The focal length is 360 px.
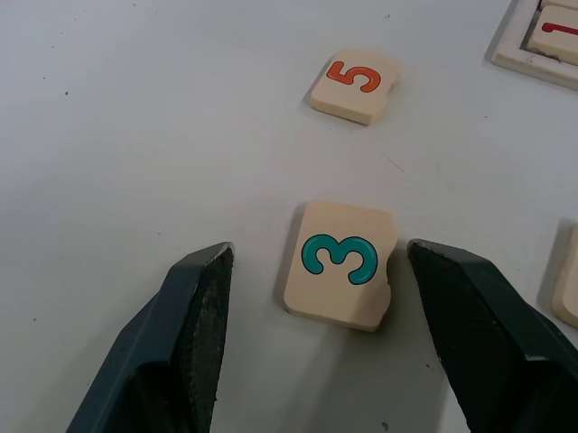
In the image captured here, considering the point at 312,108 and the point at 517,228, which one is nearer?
the point at 517,228

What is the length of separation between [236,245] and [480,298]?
63 millimetres

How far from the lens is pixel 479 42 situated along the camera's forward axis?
5.95 inches

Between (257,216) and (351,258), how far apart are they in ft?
0.100

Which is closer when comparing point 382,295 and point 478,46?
point 382,295

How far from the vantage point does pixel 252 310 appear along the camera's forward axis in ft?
0.304

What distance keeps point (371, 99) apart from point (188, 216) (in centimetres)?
7.8

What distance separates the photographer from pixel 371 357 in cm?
8.8

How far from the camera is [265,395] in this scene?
83mm

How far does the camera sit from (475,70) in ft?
0.466

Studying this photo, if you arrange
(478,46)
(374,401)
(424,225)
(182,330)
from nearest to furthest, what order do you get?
(182,330) → (374,401) → (424,225) → (478,46)

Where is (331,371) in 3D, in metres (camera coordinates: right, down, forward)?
(0.010, 0.038, 0.086)

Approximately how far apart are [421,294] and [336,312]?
0.078 ft

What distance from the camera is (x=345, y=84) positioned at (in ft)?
0.444

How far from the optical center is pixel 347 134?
124mm

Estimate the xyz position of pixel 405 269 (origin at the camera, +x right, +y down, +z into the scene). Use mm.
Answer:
(33, 15, 100)

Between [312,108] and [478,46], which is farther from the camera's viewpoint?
[478,46]

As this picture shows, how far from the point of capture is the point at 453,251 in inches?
3.14

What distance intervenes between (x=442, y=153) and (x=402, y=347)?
6.7 centimetres

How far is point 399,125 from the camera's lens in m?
0.127

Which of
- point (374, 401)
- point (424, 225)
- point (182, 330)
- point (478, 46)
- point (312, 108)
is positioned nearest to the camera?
point (182, 330)

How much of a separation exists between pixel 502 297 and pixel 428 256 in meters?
0.019

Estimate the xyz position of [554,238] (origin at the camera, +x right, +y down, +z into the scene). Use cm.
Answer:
(7.9, 0.7, 10.4)
